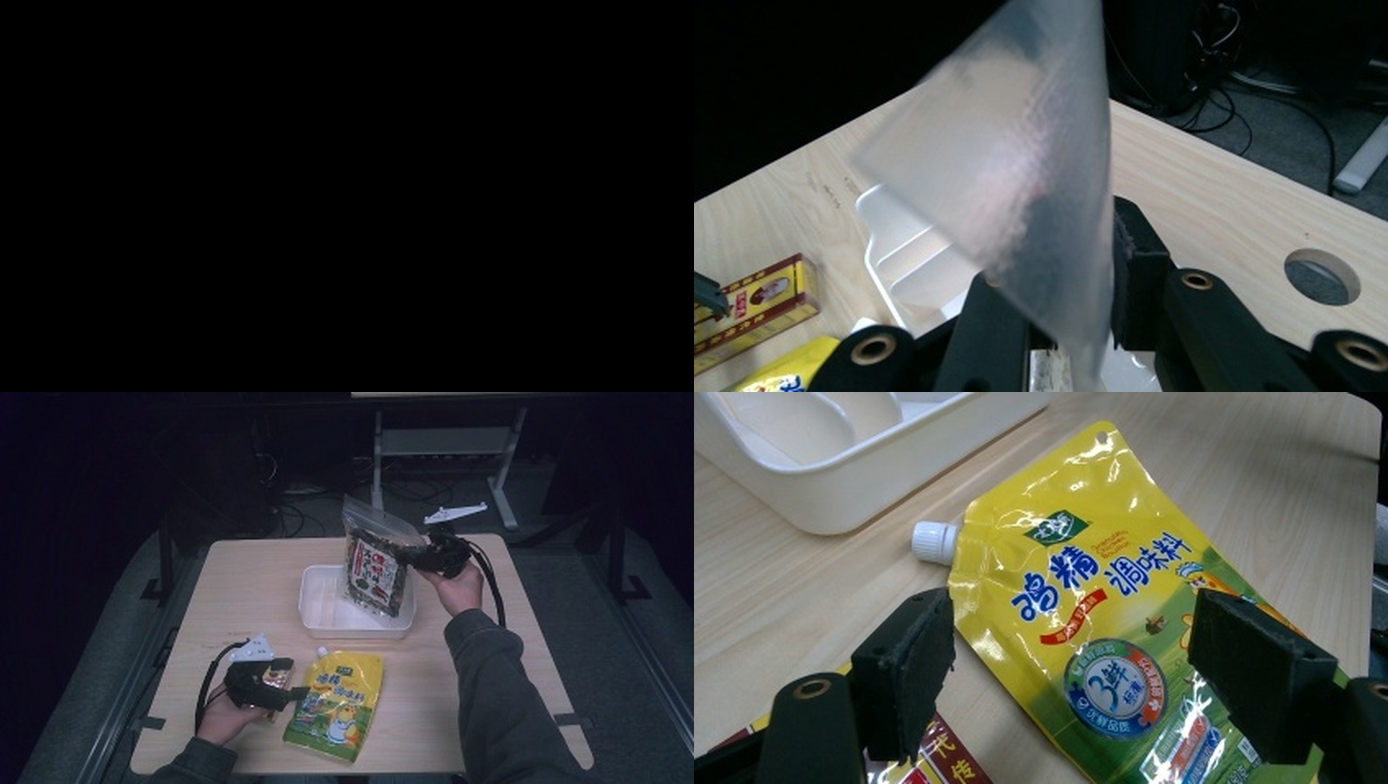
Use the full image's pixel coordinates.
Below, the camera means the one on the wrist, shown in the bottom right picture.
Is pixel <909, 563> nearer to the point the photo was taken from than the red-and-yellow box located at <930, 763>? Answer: No.
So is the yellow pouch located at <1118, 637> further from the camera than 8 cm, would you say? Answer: Yes.
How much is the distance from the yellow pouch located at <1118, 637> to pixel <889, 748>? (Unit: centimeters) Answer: ~11.2 cm.
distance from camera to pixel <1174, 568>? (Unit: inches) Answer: ~7.2 in.
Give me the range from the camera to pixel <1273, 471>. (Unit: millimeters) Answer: ~290 mm.
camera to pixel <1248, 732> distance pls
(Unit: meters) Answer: ~0.077 m.
